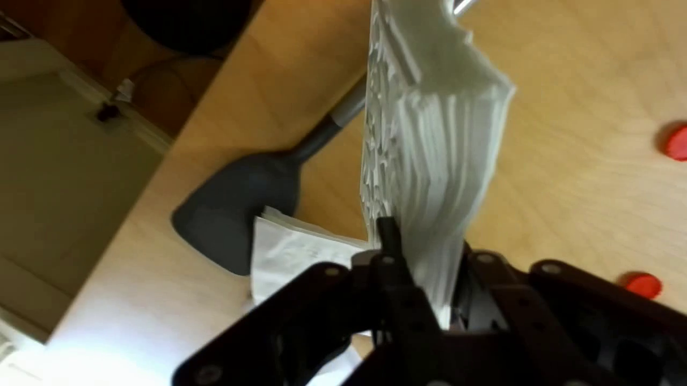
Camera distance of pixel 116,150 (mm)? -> About 1057 millimeters.
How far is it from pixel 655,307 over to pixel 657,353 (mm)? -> About 13 millimeters.
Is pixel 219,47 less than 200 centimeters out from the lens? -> Yes.
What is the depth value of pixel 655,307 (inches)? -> About 4.0 inches.
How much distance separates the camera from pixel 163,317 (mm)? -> About 504 millimeters.
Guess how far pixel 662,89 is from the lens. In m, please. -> About 0.313 meters.
